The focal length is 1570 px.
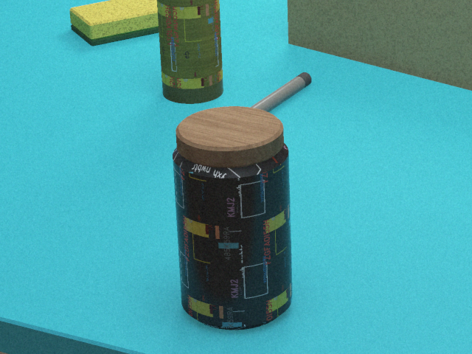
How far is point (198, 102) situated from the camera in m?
1.456

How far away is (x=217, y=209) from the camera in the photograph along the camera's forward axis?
1042 mm

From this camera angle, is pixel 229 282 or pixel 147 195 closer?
pixel 229 282

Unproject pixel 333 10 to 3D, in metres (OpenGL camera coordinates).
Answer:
(0.095, 0.162, -1.534)

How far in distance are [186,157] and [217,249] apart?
6.6cm

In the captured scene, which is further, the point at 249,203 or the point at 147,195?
the point at 147,195

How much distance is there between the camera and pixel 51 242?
3.991 ft

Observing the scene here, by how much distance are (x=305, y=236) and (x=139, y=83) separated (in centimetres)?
35.7

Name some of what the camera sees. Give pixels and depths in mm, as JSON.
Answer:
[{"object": "marker", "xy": [284, 92], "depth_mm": 1443}, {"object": "sponge", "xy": [114, 21], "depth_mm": 1603}]

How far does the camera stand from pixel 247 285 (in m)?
1.067

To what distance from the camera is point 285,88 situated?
144.7 centimetres

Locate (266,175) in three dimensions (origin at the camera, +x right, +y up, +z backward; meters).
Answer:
(0.020, 0.001, -1.039)

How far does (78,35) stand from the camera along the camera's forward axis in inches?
64.19

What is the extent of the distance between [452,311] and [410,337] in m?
0.046

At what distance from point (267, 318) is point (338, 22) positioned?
521 millimetres

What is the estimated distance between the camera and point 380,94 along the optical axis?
1.460 m

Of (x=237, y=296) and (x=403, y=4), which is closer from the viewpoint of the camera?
(x=237, y=296)

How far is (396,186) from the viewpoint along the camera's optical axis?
50.49 inches
